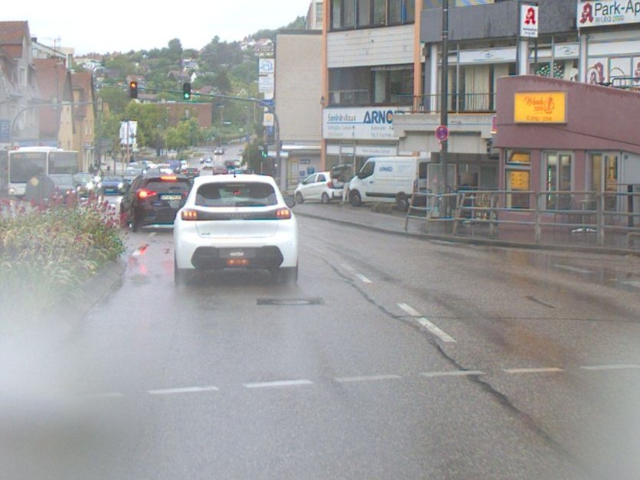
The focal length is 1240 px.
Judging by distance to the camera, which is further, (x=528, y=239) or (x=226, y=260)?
(x=528, y=239)

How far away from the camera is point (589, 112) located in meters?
28.6

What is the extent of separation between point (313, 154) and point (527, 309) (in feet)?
211

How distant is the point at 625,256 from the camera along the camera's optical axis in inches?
897

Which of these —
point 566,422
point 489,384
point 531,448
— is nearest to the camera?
point 531,448

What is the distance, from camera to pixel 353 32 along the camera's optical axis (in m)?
62.1

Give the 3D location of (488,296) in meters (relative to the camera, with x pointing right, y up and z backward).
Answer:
(2.09, -0.67, -15.52)

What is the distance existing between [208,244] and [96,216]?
23.3ft

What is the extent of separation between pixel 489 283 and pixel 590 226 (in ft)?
24.7

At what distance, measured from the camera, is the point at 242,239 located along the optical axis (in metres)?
15.9

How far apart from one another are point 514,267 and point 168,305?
703cm

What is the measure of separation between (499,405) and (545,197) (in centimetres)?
2212

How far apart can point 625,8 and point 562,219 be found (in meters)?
13.4

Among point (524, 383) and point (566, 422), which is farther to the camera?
point (524, 383)

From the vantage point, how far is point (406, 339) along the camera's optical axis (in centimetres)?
1163

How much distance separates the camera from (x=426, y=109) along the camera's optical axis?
162ft

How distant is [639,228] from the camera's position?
27.7 m

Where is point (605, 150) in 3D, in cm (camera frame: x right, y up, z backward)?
(653, 196, -2829)

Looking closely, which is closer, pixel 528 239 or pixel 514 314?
pixel 514 314

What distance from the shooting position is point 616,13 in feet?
134

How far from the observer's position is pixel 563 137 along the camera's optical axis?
95.9 feet

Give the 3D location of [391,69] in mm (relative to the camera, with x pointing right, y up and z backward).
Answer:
(3492, 7945, -60071)

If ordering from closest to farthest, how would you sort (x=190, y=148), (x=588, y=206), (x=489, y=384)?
(x=489, y=384) → (x=190, y=148) → (x=588, y=206)
